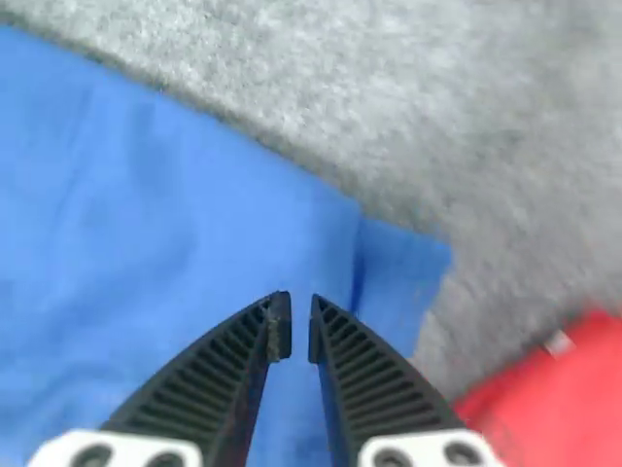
Looking through the camera, the spot at pixel column 71, row 316 is about 6.9 inches away.
Judging by eye, the spot at pixel column 453, row 280 is 7.5 inches from the camera.
Between the spot at pixel column 239, row 79 and the spot at pixel column 315, row 421, the greater distance from the camera belongs to the spot at pixel column 315, row 421.
The distance from the spot at pixel column 326, row 124 to the spot at pixel column 453, row 280 is 3.4 inches.
The z-distance from the camera to the spot at pixel column 583, row 181 is 7.4 inches.
Measured point to point, the spot at pixel column 583, row 181 and the spot at pixel column 445, row 130 are 2.6 inches apart.
